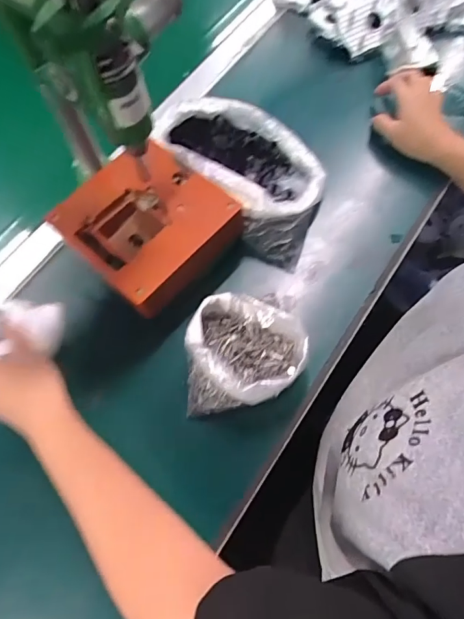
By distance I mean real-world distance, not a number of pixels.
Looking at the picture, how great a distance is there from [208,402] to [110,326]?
0.487 feet

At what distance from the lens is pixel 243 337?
0.43m

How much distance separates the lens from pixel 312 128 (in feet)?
2.18

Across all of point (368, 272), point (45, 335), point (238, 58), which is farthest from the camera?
point (368, 272)

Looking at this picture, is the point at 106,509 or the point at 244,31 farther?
the point at 244,31

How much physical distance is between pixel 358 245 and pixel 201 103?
1.055 ft

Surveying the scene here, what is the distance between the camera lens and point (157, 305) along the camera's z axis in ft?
1.58

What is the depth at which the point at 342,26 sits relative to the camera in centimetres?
58.9

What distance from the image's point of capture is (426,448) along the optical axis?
0.26 meters

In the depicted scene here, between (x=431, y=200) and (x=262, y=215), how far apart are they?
0.21 metres

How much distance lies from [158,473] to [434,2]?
2.273 ft

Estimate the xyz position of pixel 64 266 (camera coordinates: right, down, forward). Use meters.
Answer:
(-0.202, -0.052, 0.536)

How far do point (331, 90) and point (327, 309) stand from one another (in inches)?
12.77

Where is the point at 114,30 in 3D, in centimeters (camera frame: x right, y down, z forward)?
(-7.6, -18.1, 29.1)

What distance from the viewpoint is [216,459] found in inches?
17.73

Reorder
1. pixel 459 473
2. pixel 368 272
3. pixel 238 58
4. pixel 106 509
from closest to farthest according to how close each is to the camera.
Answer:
pixel 459 473 < pixel 106 509 < pixel 238 58 < pixel 368 272

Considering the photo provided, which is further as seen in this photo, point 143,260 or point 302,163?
point 302,163

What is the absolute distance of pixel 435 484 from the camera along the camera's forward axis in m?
0.24

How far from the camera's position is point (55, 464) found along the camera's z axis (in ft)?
1.14

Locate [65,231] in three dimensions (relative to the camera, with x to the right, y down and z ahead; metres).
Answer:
(-0.173, -0.081, 0.462)

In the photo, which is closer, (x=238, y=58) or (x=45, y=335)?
(x=45, y=335)

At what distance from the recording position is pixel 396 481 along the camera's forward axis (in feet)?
0.85

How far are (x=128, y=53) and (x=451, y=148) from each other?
0.38 meters
